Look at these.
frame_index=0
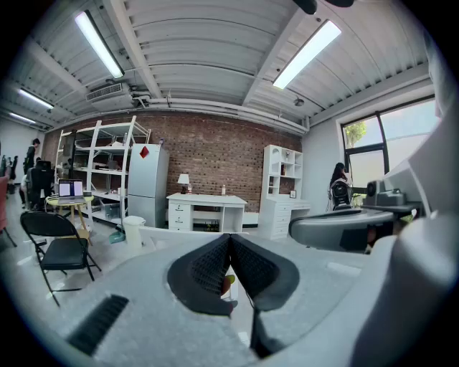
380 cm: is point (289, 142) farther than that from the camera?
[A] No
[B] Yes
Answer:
A
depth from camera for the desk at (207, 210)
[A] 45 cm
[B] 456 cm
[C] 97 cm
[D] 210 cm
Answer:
D
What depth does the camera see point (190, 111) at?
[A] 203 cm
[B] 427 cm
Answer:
A
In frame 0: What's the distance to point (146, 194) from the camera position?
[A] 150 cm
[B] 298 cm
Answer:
A
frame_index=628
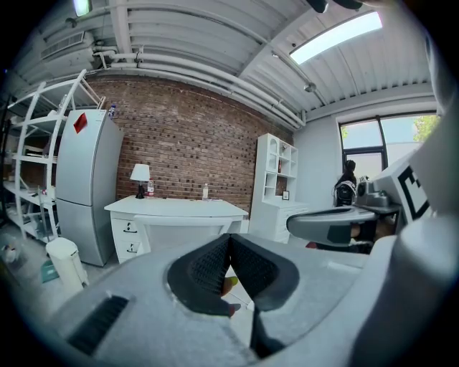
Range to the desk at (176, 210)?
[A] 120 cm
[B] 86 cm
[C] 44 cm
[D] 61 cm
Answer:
B
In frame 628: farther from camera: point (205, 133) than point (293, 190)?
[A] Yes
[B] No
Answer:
B
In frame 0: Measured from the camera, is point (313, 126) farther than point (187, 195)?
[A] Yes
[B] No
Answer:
A
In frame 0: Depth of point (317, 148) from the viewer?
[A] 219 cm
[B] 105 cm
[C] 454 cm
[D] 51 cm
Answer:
A
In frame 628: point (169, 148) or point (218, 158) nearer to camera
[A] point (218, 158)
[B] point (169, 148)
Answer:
B
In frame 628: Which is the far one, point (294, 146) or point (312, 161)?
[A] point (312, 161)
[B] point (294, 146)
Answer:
B
